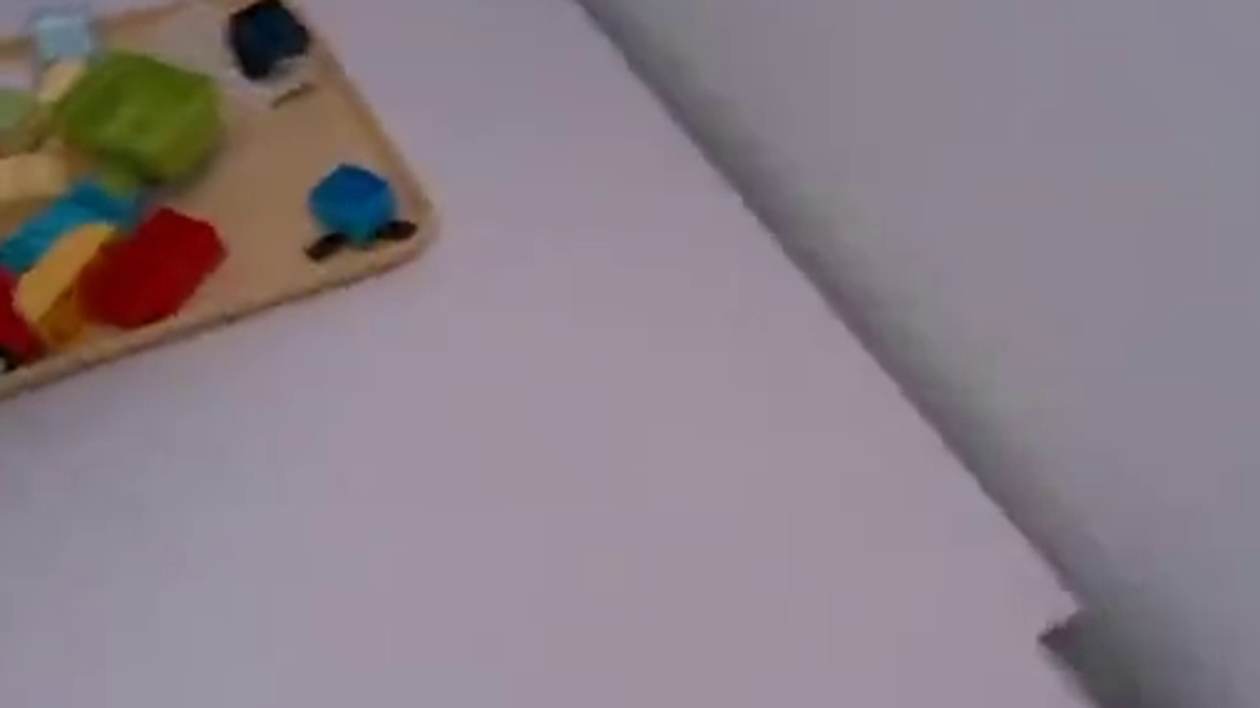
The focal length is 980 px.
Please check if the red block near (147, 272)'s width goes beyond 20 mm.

Yes

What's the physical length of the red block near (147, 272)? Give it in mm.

68 mm

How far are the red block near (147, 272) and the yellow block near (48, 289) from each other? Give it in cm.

4.3 cm

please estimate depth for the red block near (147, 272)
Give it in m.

0.465 m

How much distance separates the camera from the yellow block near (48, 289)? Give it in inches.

17.4 in

